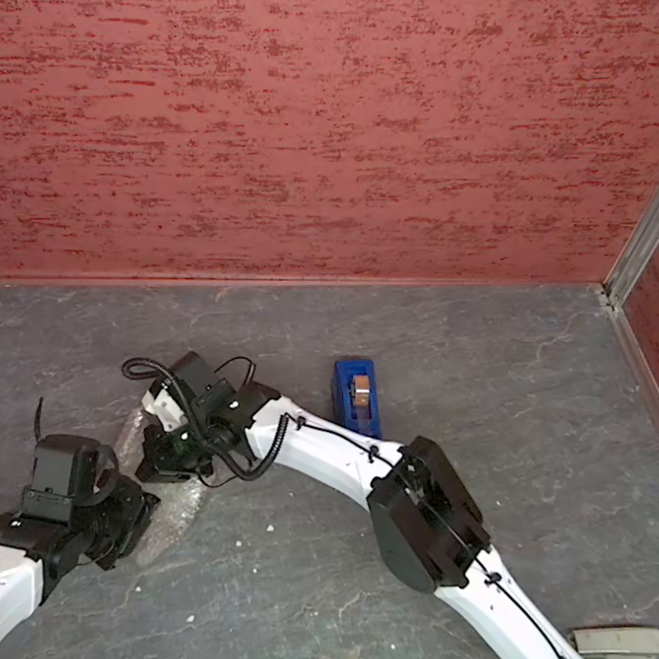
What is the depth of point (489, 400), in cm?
108.3
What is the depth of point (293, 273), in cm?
125.2
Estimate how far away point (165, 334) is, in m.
1.17
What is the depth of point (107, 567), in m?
0.78
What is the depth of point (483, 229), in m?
1.17
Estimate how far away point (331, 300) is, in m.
1.22
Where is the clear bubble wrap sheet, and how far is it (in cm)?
(176, 502), 93.6 cm
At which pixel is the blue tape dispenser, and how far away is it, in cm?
(358, 399), 100.4 cm
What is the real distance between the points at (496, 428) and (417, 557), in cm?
47.8
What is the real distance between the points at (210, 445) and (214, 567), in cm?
22.3
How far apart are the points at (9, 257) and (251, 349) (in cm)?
47.6
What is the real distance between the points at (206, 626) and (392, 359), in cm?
51.7
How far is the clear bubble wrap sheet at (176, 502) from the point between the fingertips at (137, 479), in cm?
7.2
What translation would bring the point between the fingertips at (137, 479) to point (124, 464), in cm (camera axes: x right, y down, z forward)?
-1.9, -2.2, -0.1
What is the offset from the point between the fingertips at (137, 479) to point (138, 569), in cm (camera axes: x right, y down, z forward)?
1.7, 10.0, -8.4
